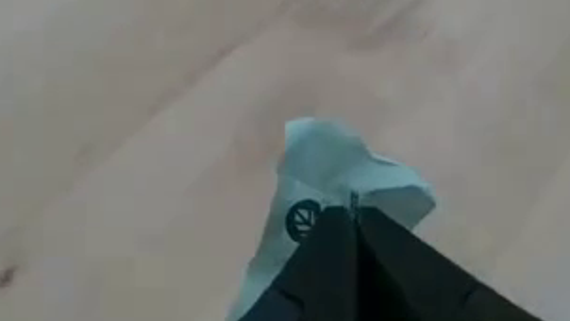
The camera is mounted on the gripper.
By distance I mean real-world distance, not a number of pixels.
Prompt: how far is it point (282,85) to point (544,46)
Response: 9.0 cm

Prompt: Point (67,136) is how far from the camera?
Response: 15.9 cm

Prompt: Which would the camera see as farther away: point (282,85) or point (176,312)?
Response: Point (282,85)

Prompt: Tell me the distance from the viewpoint to point (493,80).
Response: 18.8 cm

